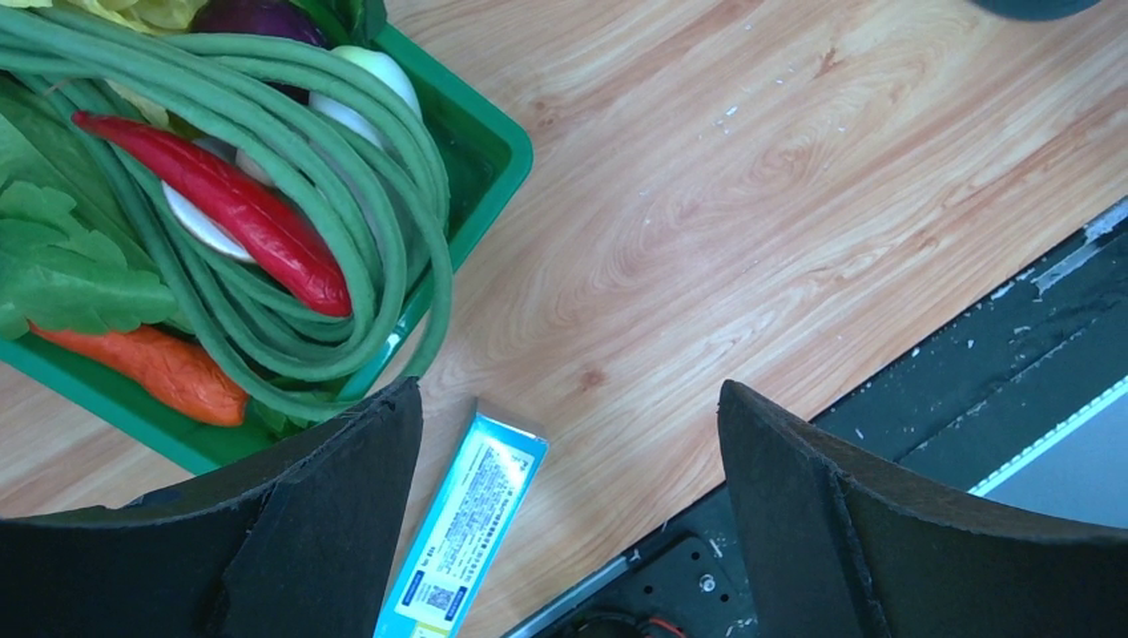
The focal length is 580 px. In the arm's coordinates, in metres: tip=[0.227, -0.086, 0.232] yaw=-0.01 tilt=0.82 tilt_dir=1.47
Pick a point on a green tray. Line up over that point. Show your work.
Green tray: pixel (483, 140)
Spot straight below the gripper: (533, 324)
Gap right in the image ≈ -0.031 m
Gap up in the image ≈ 0.105 m
Image right, in the arm's axes = (cos(yaw), sin(yaw)) = (cos(-0.01), sin(-0.01)) = (1.000, -0.010)
Image up, in the arm's axes = (-sin(yaw), cos(yaw)) = (0.010, 1.000)
Move = gap right * image right + gap up * image up = -0.031 * (1.000, -0.010) + 0.105 * (0.010, 1.000) = (-0.030, 0.105) m
New position = tip + move = (0.227, -0.086) + (-0.030, 0.105) = (0.197, 0.019) m
Distance to move = sqrt((-0.030)^2 + 0.105^2) = 0.109 m
Lined up to begin with (within 0.02 m)? 0.109 >= 0.02, so no
